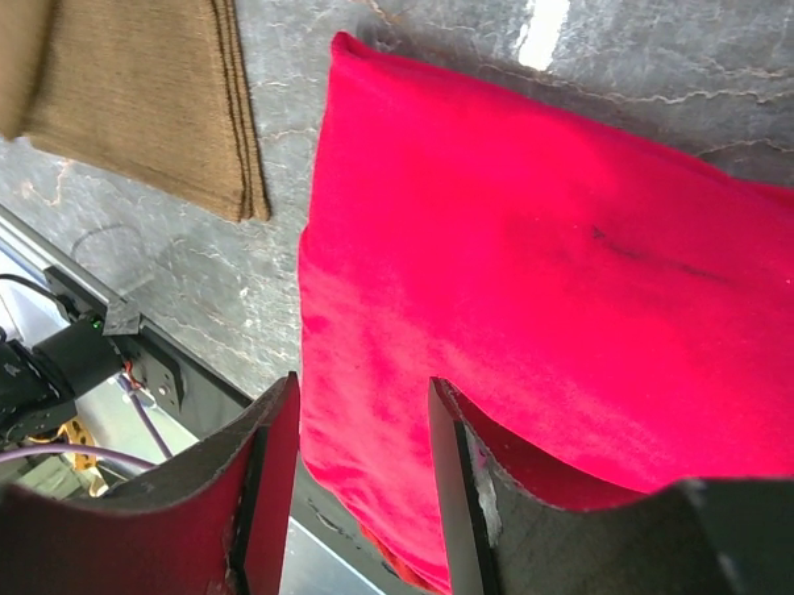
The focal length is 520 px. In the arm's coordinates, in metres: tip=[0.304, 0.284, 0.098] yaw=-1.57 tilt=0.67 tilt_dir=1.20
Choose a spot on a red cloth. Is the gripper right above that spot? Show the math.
Red cloth: pixel (506, 246)
Spot straight below the gripper: (459, 296)
Gap right in the picture ≈ 0.013 m
Gap up in the picture ≈ 0.024 m
Picture right, in the arm's axes = (cos(yaw), sin(yaw)) = (cos(-1.57), sin(-1.57)) = (0.001, -1.000)
Picture up, in the arm's axes = (-sin(yaw), cos(yaw)) = (1.000, 0.001)
Move = gap right · picture right + gap up · picture up = 0.013 · (0.001, -1.000) + 0.024 · (1.000, 0.001) = (0.024, -0.013) m
Goal = tip + move = (0.304, 0.284) + (0.024, -0.013) = (0.328, 0.271) m
Length of the move = √(0.024² + (-0.013)²) = 0.027 m
Lined up (within 0.02 m)? 0.027 ≥ 0.02, so no
